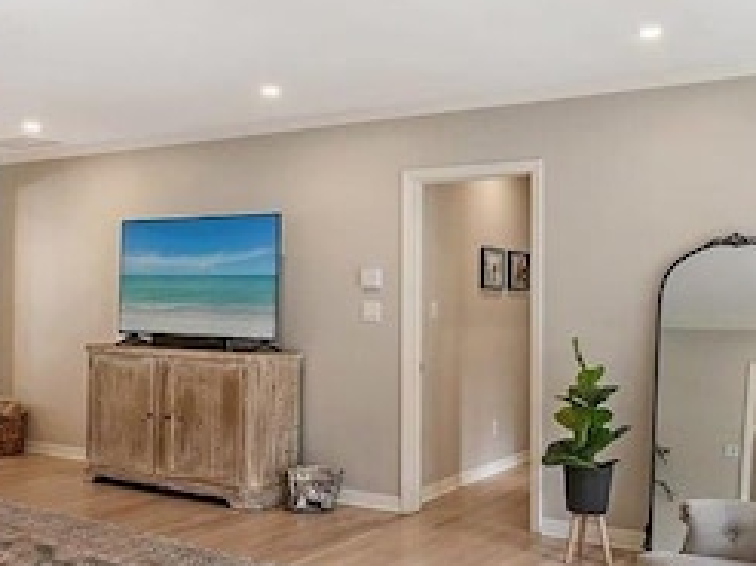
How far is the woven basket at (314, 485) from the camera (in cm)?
571.9
